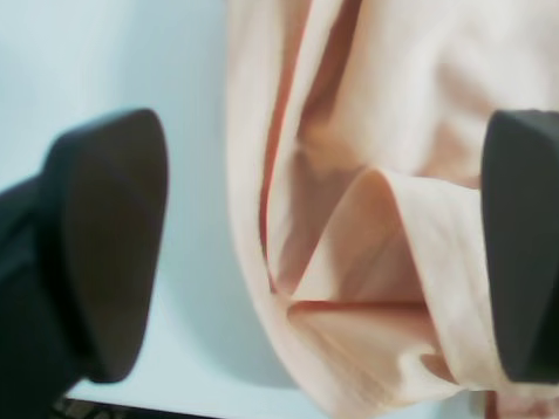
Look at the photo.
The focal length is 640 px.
Q1. The point at (129, 267) is how far from the camera?
A: 6.2 cm B: 10.2 cm C: 3.7 cm D: 17.0 cm
A1. B

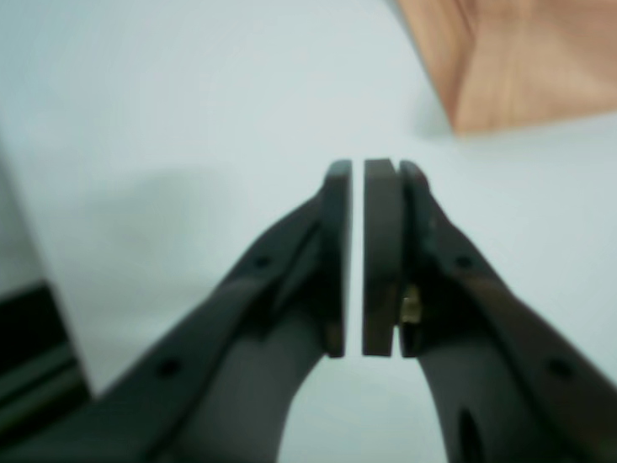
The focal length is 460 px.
Q2. The point at (14, 80) is how far from the camera?
A: 35.1 cm B: 22.2 cm
A2. A

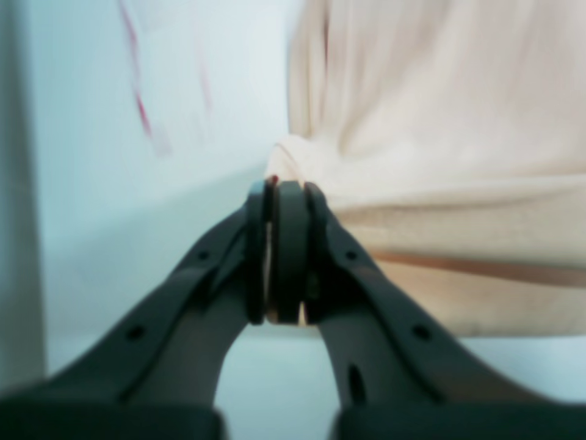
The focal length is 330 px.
Q3. The point at (228, 392) is how far from the camera?
A: 28.4 cm B: 52.0 cm C: 95.1 cm D: 15.5 cm
A3. A

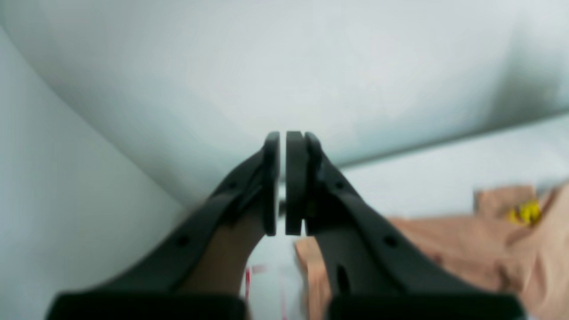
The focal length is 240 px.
Q4. The point at (30, 53) is how far from the camera?
A: 46.1 cm B: 25.3 cm
A4. A

